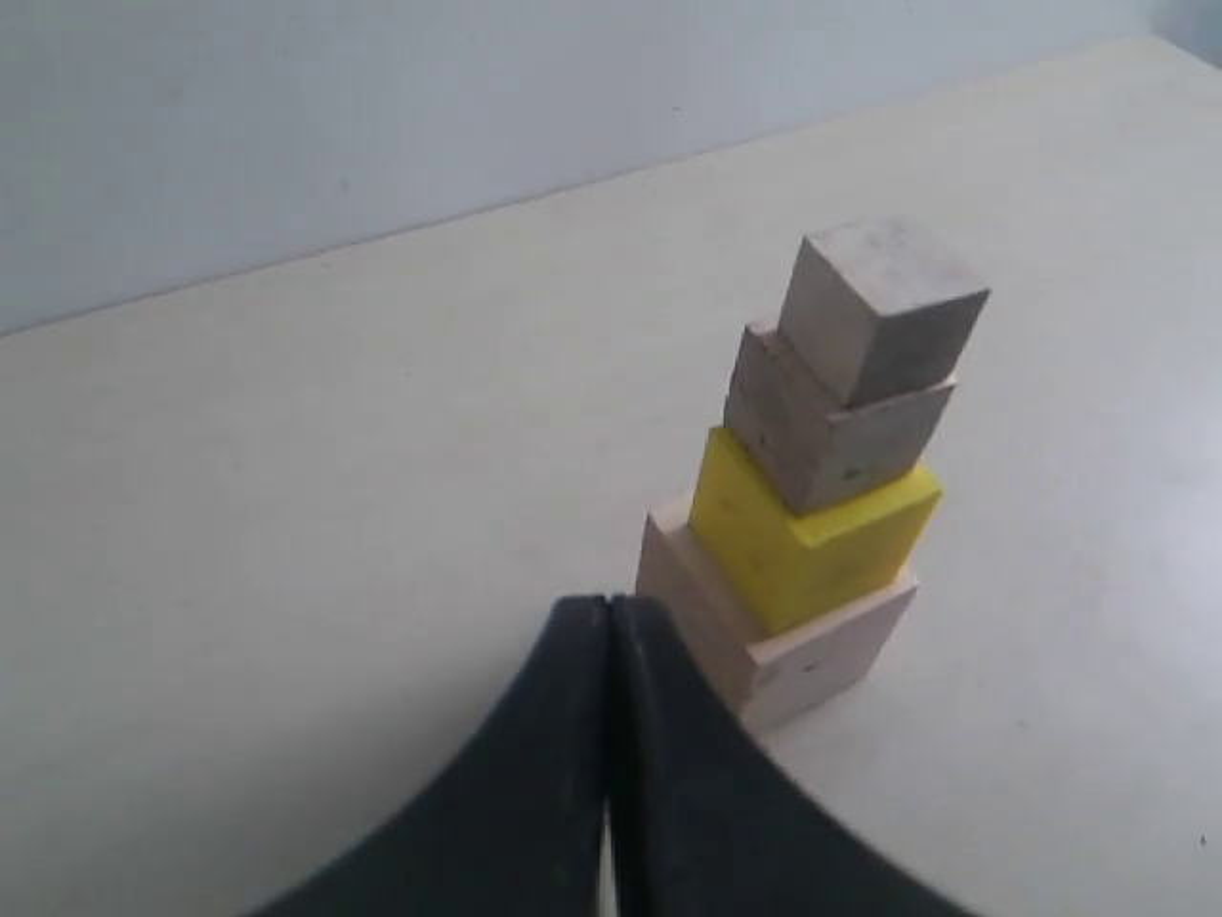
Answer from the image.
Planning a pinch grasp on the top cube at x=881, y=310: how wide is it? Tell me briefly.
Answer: 0.052 metres, roughly.
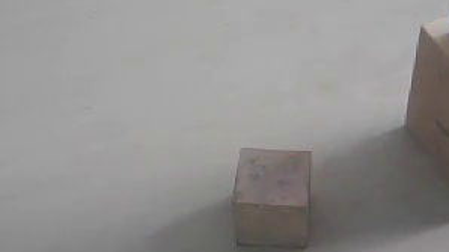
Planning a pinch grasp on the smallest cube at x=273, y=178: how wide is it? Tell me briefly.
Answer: 0.040 metres, roughly.
